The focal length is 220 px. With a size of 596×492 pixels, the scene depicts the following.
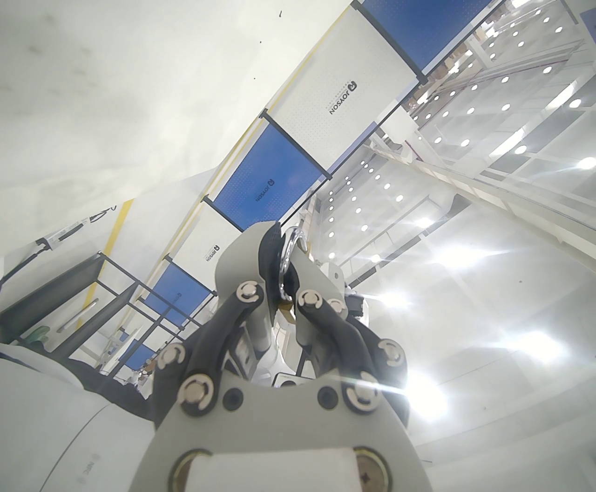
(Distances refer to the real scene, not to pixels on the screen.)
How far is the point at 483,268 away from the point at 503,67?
537.0 cm

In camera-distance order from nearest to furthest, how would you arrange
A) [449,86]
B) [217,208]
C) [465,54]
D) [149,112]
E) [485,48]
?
[149,112], [217,208], [485,48], [465,54], [449,86]

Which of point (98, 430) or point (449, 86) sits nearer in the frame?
point (98, 430)

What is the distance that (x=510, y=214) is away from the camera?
15.987 feet

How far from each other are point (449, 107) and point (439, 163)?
7.178ft

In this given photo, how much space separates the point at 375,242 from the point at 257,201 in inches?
200.49

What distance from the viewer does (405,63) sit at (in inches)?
92.19

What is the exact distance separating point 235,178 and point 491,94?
299.27 inches

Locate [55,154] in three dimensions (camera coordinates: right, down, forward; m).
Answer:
(-0.180, -0.071, 0.157)

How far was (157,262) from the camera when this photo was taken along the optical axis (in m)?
4.12

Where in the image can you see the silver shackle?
[291,244]

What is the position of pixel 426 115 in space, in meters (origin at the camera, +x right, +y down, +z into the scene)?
(4.783, -4.561, 7.509)

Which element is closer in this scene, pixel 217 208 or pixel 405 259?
pixel 217 208

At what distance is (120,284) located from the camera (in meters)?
2.88

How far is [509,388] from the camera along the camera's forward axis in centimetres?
400.8

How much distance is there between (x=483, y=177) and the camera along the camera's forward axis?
17.970 feet

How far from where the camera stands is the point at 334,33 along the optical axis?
2.35 metres

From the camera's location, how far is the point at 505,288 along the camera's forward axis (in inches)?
180.49
